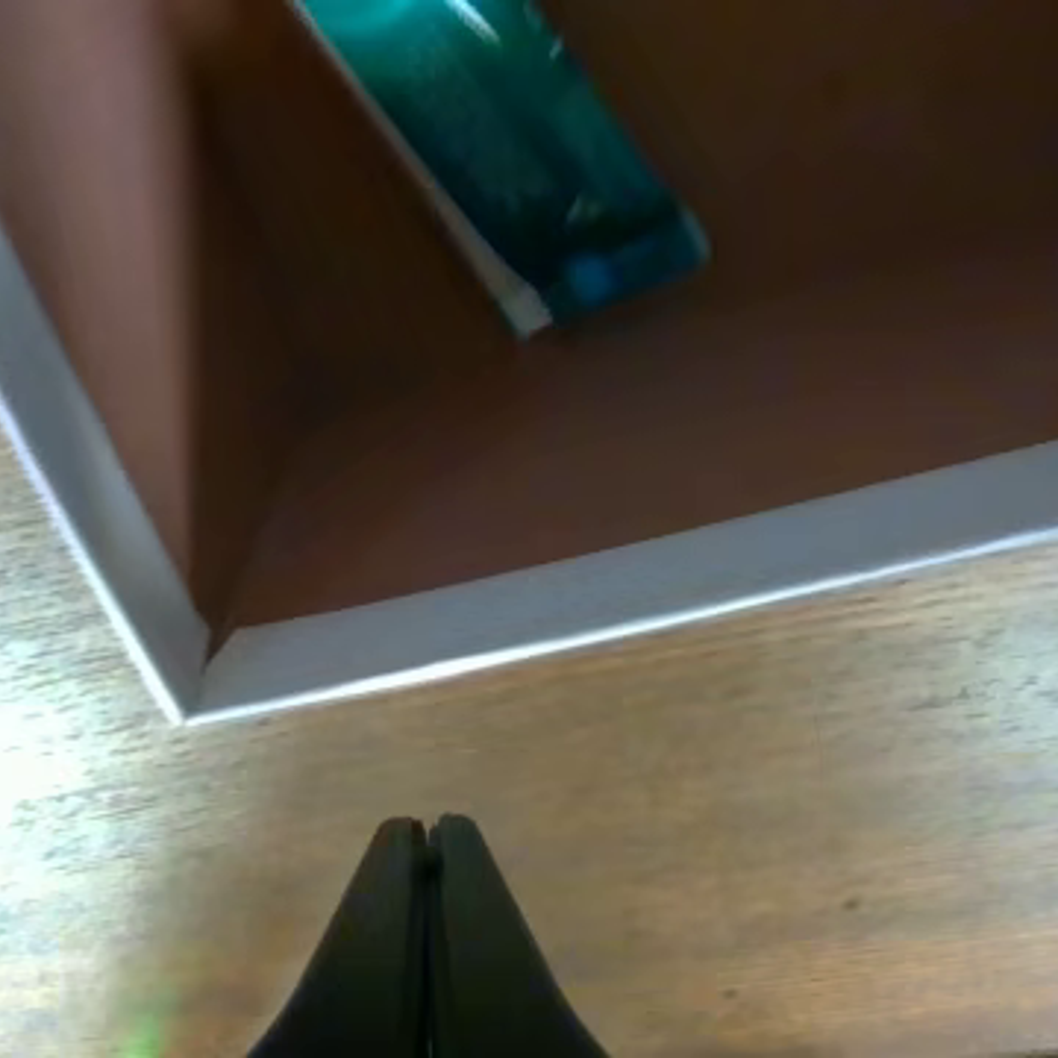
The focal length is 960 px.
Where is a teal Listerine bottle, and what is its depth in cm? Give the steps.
Position in the image: (574, 230)
Endpoints: (424, 183), (584, 73)
Size in the image = √((584 - 424)² + (183 - 73)²) = 194 px
Real size ≈ 2.9 cm
Distance = focal length · real size / size in the image = 960 · 2.9 / 194 = 14.4 cm
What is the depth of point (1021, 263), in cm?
14.1
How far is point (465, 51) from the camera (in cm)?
14.0
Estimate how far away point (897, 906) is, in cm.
22.0
